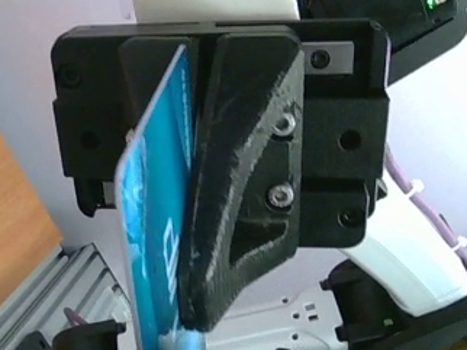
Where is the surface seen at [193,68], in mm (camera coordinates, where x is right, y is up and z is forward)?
(-11, 28, 149)

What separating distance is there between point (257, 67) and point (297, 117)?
0.73 inches

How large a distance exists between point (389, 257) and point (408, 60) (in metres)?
0.168

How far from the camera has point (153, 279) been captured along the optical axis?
0.081m

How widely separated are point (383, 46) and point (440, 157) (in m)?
0.588

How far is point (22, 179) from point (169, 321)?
694 millimetres

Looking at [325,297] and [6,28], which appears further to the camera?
[6,28]

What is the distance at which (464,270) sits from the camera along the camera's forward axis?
1.433 ft

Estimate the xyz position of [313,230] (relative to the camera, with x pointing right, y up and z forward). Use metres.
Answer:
(0.025, -0.017, 0.180)

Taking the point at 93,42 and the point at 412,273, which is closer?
the point at 93,42

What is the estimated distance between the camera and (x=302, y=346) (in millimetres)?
477

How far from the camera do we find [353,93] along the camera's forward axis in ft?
0.560

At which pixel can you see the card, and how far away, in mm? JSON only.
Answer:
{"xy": [157, 205], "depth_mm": 86}

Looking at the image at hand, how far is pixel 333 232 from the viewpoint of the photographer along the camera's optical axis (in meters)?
0.179

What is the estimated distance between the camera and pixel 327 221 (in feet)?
0.585

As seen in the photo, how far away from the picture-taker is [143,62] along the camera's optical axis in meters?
0.145

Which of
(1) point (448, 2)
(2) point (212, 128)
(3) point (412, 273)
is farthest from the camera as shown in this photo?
(3) point (412, 273)

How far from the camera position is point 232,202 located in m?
0.115
